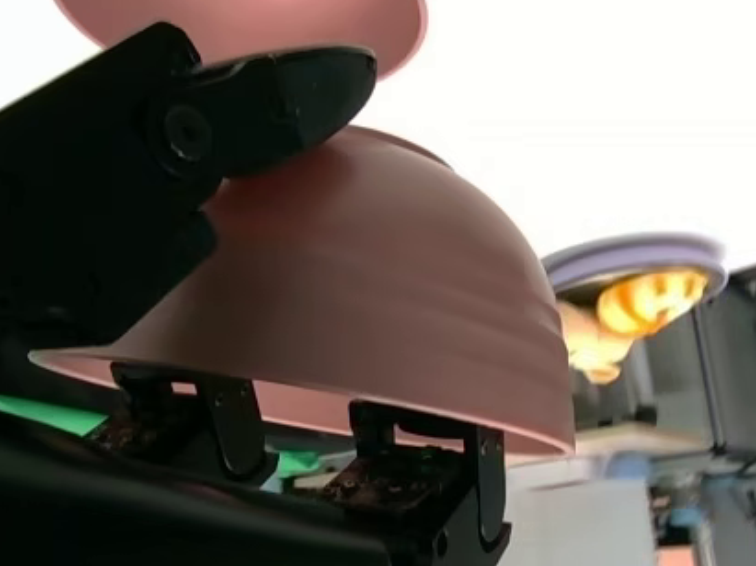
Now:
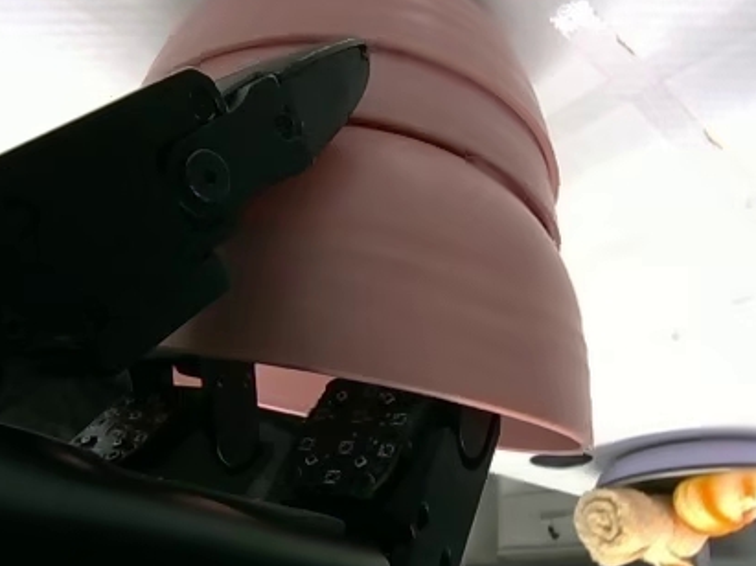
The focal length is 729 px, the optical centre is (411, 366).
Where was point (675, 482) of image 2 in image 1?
[598, 290]
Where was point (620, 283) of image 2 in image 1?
[520, 85]
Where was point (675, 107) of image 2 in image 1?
out of view
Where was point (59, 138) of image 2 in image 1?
on the gripper
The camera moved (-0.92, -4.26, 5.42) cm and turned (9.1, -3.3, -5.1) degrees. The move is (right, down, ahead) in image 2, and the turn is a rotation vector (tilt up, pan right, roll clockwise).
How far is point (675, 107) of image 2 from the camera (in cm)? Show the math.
Match in image 1: out of view, so can't triangulate
Depth: about 24.8 cm
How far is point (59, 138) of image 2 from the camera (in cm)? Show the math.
Match in image 1: it moves with the camera, so can't triangulate
Depth: about 8.1 cm
